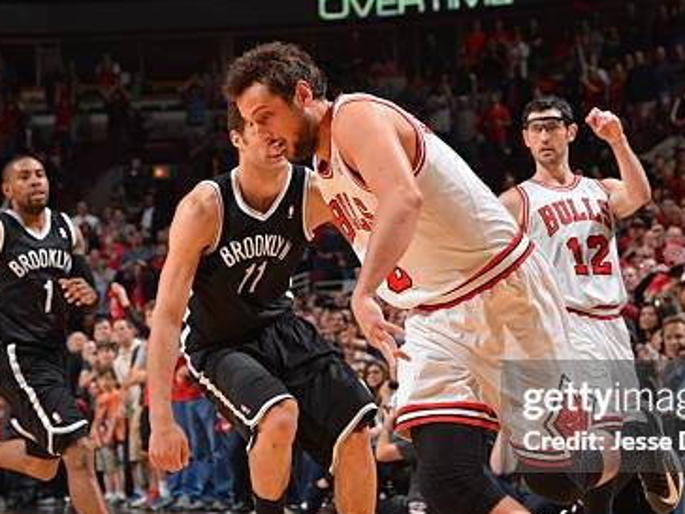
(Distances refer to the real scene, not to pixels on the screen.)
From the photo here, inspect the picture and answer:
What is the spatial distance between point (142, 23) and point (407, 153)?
2166cm

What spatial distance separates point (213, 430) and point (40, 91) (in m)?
15.8

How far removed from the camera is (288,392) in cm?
628

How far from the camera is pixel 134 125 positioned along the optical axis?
25132 millimetres

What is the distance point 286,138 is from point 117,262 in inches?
620

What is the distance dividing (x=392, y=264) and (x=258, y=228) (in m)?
2.11

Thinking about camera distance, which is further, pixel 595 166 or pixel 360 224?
pixel 595 166

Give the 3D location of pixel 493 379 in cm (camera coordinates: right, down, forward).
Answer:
(47, 38, 463)

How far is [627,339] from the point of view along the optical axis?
681 centimetres

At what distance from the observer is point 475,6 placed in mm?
23607

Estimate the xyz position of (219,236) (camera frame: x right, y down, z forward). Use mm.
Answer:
(-508, -85, 6217)

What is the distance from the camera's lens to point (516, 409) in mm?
4670

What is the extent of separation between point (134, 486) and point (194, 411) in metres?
1.94

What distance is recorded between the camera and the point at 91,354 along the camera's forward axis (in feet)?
48.8

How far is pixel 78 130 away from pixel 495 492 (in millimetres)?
21842

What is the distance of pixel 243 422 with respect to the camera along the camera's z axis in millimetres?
6158

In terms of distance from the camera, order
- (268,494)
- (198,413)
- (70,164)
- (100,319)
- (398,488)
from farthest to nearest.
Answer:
(70,164)
(100,319)
(198,413)
(398,488)
(268,494)

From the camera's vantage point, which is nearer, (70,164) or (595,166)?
(595,166)

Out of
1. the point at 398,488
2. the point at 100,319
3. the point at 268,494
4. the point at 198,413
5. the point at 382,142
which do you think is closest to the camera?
the point at 382,142

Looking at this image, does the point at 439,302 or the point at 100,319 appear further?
the point at 100,319

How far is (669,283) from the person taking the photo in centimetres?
1100

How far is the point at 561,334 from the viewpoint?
4.72 metres

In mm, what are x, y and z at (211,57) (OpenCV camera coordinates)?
(-2457, -3751, 28444)
